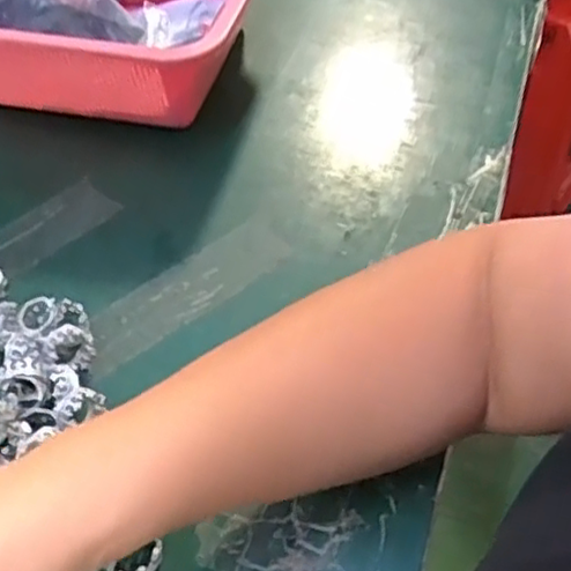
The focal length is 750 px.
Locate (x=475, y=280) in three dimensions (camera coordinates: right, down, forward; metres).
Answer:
(0.075, -0.002, 0.305)

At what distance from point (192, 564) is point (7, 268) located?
0.750 ft

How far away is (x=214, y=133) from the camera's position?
54.7cm

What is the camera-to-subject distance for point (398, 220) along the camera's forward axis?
1.598 ft

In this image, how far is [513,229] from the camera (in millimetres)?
319

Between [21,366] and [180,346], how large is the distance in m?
0.087

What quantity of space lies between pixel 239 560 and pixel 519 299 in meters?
0.170

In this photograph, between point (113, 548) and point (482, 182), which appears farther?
point (482, 182)

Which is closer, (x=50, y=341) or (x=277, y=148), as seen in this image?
(x=50, y=341)

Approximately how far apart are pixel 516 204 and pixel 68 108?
126.6 centimetres

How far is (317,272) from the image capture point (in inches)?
18.11

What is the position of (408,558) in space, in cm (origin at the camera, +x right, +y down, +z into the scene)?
(5.6, 12.5, 34.0)

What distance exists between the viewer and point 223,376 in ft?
0.986

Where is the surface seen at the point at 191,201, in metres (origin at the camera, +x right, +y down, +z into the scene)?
(-0.063, -0.055, 0.499)

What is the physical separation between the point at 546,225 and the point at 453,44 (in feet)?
1.152

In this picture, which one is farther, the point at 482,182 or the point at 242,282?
the point at 482,182

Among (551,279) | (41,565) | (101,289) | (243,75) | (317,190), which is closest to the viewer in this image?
(41,565)

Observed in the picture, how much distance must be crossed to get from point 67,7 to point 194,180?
7.22 inches

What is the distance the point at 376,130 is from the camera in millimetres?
548

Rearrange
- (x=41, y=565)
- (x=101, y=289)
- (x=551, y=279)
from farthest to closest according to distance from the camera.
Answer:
(x=101, y=289) > (x=551, y=279) > (x=41, y=565)

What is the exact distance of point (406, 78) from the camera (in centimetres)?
59.6

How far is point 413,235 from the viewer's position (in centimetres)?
48.1

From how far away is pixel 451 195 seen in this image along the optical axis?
50.6cm
